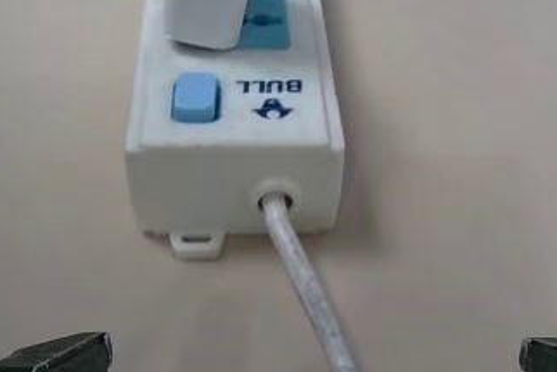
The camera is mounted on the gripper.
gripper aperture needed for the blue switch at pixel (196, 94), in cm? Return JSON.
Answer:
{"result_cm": 1.2}
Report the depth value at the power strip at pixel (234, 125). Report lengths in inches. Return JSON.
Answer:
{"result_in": 6.9}
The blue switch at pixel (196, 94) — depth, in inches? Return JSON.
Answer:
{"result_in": 7.0}
